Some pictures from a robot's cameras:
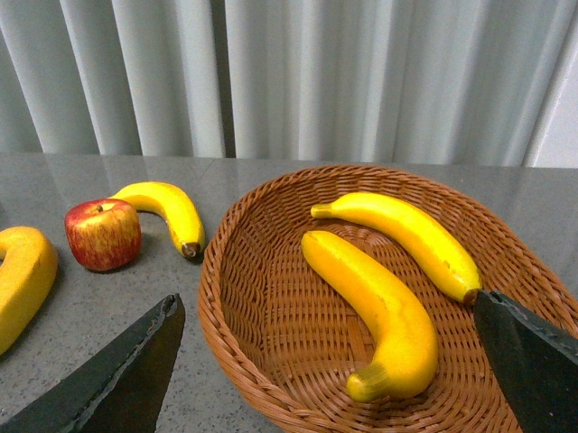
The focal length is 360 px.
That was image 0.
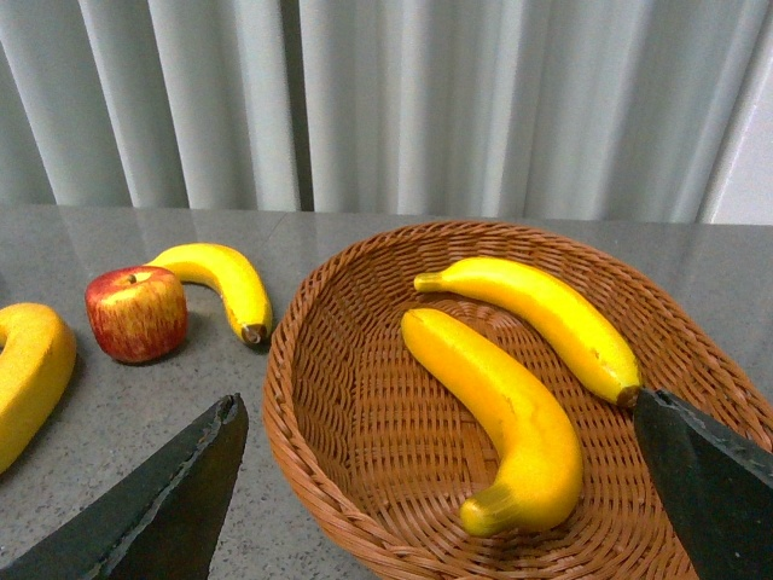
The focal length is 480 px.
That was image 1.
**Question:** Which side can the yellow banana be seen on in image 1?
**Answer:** left

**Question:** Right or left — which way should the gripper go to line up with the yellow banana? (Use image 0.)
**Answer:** right

